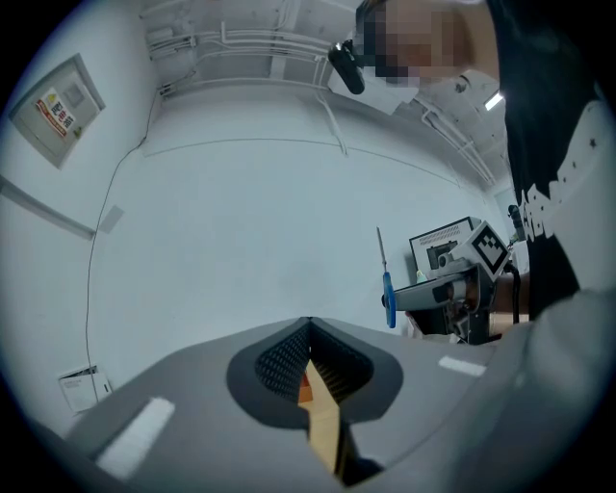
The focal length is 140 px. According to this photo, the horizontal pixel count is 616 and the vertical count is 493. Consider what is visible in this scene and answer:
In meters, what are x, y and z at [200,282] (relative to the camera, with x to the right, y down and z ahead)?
(-0.527, 0.180, 0.613)

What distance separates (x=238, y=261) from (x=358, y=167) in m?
1.108

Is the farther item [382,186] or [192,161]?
[382,186]

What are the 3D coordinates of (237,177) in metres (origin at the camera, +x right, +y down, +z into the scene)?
(-0.429, -0.421, 0.792)

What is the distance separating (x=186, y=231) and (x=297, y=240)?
2.024 ft

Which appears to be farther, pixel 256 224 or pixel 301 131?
pixel 301 131

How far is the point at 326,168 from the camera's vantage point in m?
0.965

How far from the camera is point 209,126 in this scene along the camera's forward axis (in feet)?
2.751

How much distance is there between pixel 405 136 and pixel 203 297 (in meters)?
2.786

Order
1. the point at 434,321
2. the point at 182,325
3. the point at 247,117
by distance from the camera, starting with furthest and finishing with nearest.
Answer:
the point at 247,117 → the point at 182,325 → the point at 434,321

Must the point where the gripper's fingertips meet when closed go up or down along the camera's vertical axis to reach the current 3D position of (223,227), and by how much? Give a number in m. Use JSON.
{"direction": "up", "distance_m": 0.152}

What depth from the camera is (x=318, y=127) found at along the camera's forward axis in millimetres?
1086

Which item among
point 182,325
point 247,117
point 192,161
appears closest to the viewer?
point 182,325

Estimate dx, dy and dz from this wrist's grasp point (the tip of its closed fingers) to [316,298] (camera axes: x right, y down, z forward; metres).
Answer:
(0.037, 0.220, 0.616)

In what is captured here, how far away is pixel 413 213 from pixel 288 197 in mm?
1070

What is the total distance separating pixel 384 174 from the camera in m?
1.117

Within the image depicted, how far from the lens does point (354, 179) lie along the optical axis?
1004mm

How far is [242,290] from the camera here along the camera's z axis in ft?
2.149

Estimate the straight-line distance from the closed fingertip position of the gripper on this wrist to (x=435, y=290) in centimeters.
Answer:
14.7

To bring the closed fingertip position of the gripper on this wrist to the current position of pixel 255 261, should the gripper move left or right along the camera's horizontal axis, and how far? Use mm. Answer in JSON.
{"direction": "left", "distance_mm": 269}

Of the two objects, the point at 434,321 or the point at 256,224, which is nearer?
the point at 434,321

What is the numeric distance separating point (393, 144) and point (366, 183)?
929 millimetres

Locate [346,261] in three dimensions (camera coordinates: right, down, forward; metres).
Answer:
(0.222, 0.088, 0.818)

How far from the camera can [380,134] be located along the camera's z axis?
1335 millimetres

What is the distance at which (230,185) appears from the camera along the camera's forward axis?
77.1cm

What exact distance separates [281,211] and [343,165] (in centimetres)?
63.6

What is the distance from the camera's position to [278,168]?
872 mm
